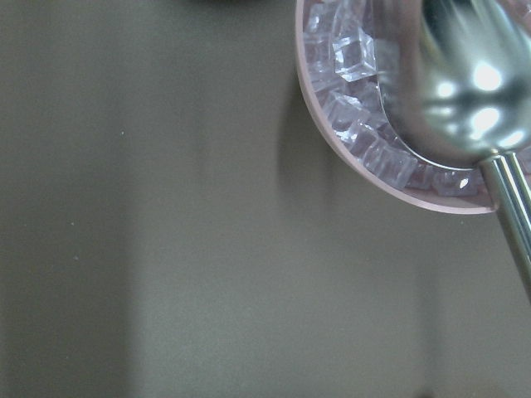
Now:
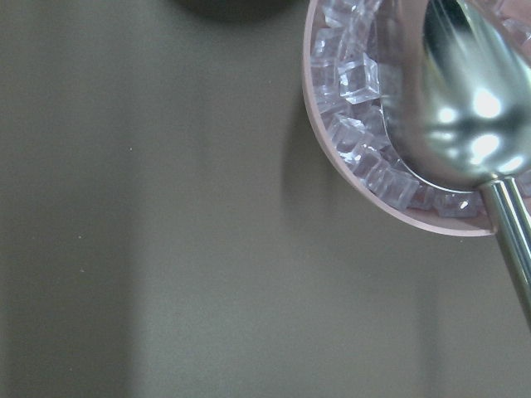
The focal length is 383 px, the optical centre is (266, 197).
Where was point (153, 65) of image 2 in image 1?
[144, 46]
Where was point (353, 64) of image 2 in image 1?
[349, 40]
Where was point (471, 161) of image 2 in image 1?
[471, 136]
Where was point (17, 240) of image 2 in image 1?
[9, 228]
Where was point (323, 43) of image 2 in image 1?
[317, 19]
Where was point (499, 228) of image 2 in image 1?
[499, 204]
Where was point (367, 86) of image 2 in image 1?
[363, 62]
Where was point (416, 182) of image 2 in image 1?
[415, 160]
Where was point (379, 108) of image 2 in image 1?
[376, 85]
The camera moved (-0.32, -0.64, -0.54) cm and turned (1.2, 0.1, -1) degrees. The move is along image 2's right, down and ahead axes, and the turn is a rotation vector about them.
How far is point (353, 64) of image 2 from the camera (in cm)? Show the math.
In image 1: (349, 40)
Lens distortion: small
With the camera's turn undone = (349, 40) rotated by (-1.2, -0.1, 1) degrees = (350, 51)
Shift in y = 51 − 64 = -13 px
Pixels from centre = 51 − 197 = -146 px
Depth = (focal length × move down − pixels from centre × move ahead) ÷ shift = (383 × (-0.64) − (-146) × (-0.54)) ÷ (-13) = (-245.12 − 78.84) ÷ (-13) = -323.96 ÷ (-13) = 24.9 cm
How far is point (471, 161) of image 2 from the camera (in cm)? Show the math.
In image 1: (471, 136)
Lens distortion: small
With the camera's turn undone = (471, 136) rotated by (-1.2, -0.1, 1) degrees = (470, 148)
Shift in y = 148 − 161 = -13 px
Pixels from centre = 148 − 197 = -49 px
Depth = (focal length × move down − pixels from centre × move ahead) ÷ shift = (383 × (-0.64) − (-49) × (-0.54)) ÷ (-13) = (-245.12 − 26.46) ÷ (-13) = -271.58 ÷ (-13) = 20.9 cm
